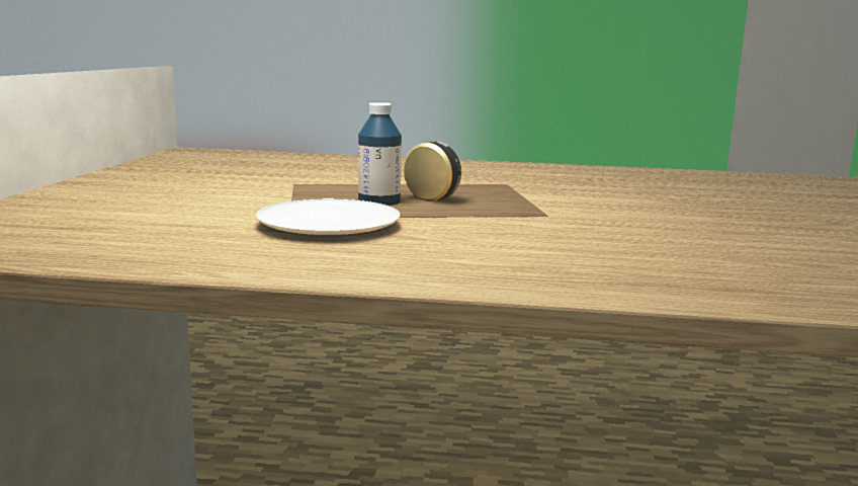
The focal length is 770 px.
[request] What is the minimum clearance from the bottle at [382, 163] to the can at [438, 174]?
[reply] 15 mm.
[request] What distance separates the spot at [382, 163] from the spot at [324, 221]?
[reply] 146 mm.
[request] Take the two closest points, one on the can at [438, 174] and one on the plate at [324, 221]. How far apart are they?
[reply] 109 mm.
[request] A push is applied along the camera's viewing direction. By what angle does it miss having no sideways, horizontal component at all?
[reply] 75 deg.
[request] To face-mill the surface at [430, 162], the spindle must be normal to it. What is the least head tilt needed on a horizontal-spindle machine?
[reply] 0 deg.
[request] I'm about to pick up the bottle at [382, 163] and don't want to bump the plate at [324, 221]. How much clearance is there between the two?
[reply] 39 mm.
